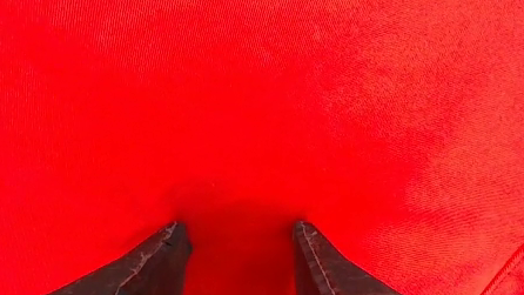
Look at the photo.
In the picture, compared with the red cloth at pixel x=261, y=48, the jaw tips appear lower.
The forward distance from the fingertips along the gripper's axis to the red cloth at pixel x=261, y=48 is 0.030 meters.
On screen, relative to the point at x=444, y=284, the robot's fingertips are higher.
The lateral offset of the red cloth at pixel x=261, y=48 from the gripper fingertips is 0.008 meters right.
